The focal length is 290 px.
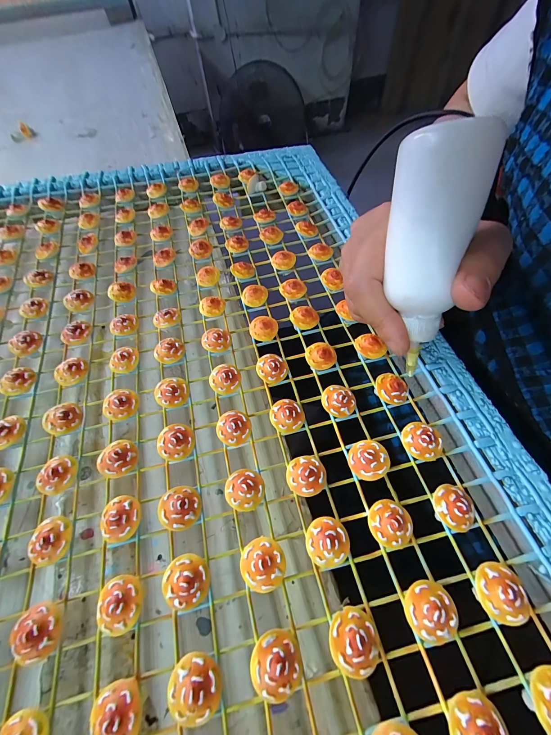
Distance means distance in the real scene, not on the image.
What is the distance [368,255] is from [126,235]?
0.706 feet

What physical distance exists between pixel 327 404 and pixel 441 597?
0.094 metres

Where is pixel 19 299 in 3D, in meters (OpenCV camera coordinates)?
(-0.207, -0.055, 0.230)

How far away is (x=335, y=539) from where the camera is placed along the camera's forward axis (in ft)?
0.418

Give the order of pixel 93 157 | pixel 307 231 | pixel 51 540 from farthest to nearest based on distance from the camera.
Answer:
pixel 93 157
pixel 307 231
pixel 51 540

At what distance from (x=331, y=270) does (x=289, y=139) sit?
2375mm

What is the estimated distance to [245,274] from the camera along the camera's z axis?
0.745 feet

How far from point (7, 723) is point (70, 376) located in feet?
0.492

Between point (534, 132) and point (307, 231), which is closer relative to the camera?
point (534, 132)

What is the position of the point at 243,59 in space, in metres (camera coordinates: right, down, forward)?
(-0.186, -1.804, 1.673)

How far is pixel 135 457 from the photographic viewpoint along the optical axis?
6.14 inches

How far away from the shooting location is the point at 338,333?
0.269m

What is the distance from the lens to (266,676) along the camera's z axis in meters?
0.105

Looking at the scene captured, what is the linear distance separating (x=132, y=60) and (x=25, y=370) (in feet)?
3.096

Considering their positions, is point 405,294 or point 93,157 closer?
point 405,294

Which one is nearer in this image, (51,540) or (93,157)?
(51,540)

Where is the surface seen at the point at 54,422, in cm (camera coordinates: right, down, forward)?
(-12.7, 3.1, 16.4)

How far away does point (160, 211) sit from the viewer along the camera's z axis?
0.267 m

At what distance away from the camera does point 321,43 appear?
72.09 inches

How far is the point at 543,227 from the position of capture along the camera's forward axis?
154 millimetres

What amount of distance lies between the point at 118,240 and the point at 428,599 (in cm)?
31.3

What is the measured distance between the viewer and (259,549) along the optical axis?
0.128 meters

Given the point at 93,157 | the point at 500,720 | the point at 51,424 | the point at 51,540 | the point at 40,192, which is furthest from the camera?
the point at 93,157
